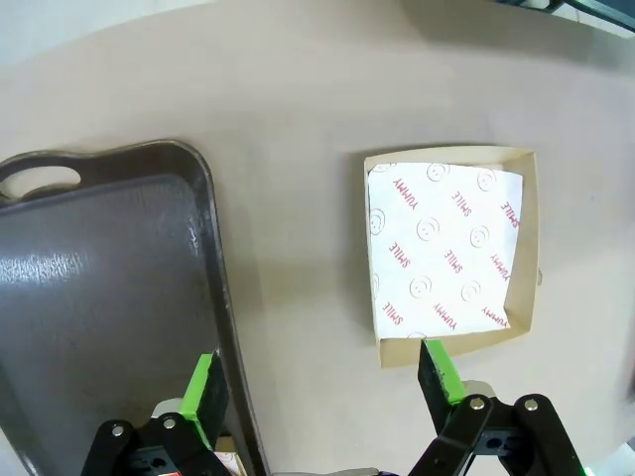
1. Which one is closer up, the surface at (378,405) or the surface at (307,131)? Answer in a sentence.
In the comparison between the surface at (378,405) and the surface at (307,131), the closer to the camera is the surface at (307,131).
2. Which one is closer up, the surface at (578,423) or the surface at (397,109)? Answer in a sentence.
In the comparison between the surface at (578,423) and the surface at (397,109), the closer to the camera is the surface at (397,109).
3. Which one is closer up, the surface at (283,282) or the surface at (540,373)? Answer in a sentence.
In the comparison between the surface at (283,282) and the surface at (540,373), the closer to the camera is the surface at (283,282).
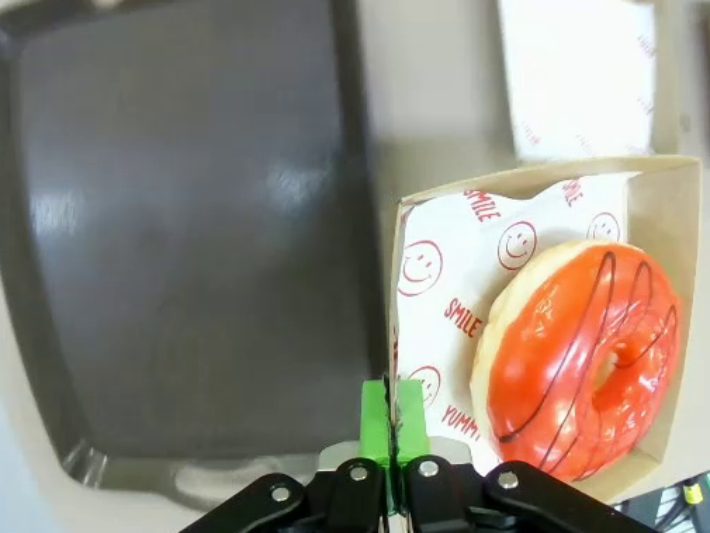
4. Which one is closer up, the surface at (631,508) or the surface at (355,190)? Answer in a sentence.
In the comparison between the surface at (631,508) and the surface at (355,190), the closer to the camera is the surface at (355,190).
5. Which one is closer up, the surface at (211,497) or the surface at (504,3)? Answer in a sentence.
In the comparison between the surface at (211,497) and the surface at (504,3), the closer to the camera is the surface at (504,3).
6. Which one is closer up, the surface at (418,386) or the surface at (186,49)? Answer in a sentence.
In the comparison between the surface at (418,386) and the surface at (186,49), the closer to the camera is the surface at (418,386).
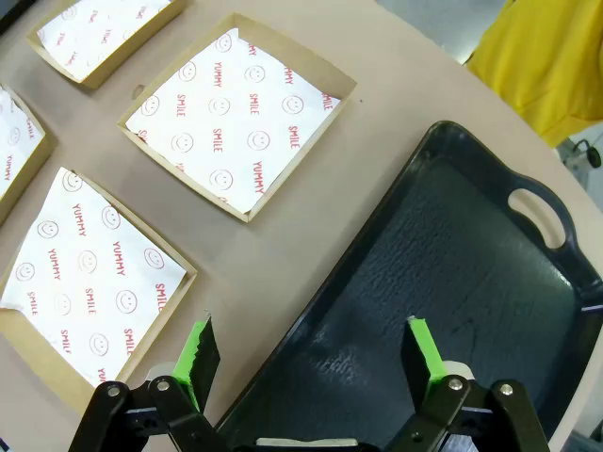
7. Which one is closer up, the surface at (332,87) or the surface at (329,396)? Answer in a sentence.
In the comparison between the surface at (332,87) and the surface at (329,396), the closer to the camera is the surface at (329,396).
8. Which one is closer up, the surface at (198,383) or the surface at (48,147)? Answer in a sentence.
In the comparison between the surface at (198,383) and the surface at (48,147), the closer to the camera is the surface at (198,383).
